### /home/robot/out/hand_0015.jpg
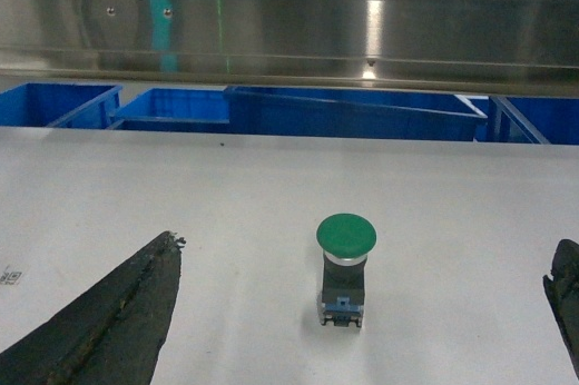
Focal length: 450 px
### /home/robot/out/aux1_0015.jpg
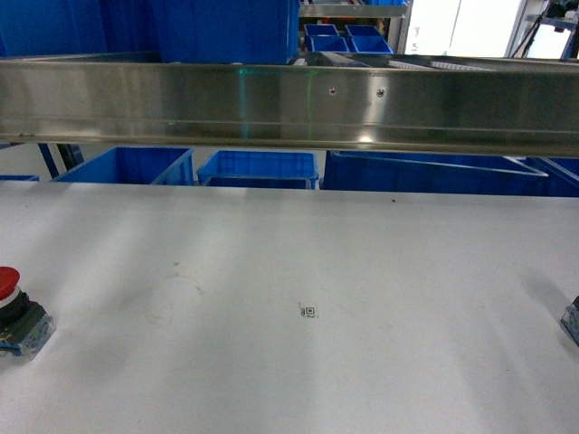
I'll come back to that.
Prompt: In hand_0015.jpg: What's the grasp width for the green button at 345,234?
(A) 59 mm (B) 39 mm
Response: (B) 39 mm

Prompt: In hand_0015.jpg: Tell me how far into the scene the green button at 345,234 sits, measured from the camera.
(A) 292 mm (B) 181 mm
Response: (A) 292 mm

